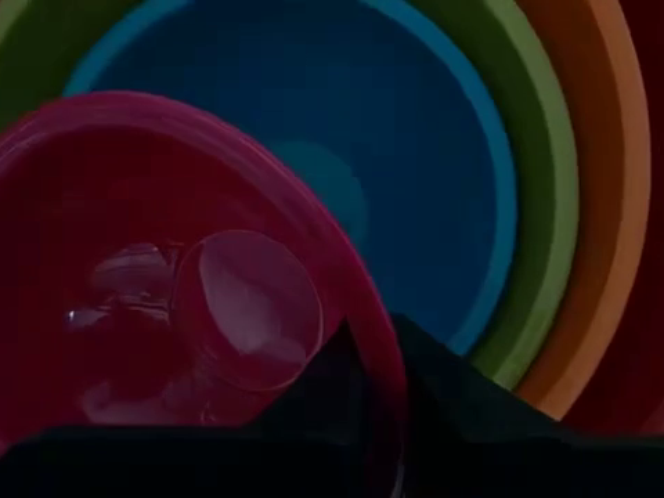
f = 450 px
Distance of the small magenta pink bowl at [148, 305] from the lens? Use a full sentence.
Relative to the camera, the small magenta pink bowl at [148, 305] sits at a depth of 5 inches.
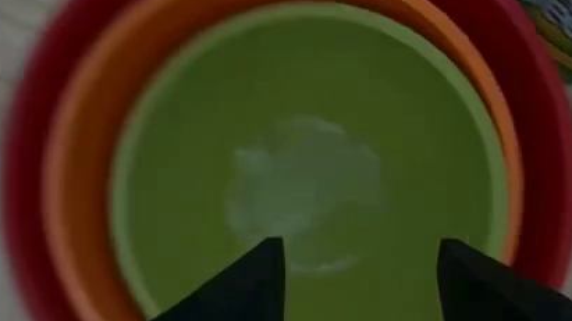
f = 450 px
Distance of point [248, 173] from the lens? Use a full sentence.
Relative to the camera, point [248, 173] sits at a depth of 11 inches.
